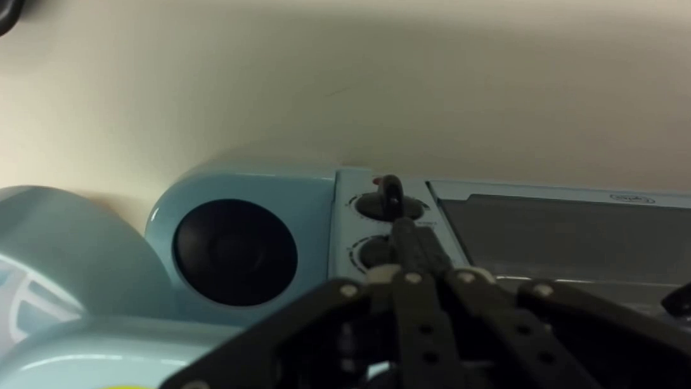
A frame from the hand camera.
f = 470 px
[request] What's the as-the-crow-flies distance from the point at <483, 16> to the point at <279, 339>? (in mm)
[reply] 270
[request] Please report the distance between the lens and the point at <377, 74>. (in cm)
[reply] 31.7
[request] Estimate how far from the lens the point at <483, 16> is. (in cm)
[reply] 30.3
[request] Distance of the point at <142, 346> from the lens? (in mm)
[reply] 150
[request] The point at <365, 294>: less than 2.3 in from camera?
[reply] No
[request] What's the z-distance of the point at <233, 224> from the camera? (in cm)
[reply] 30.6
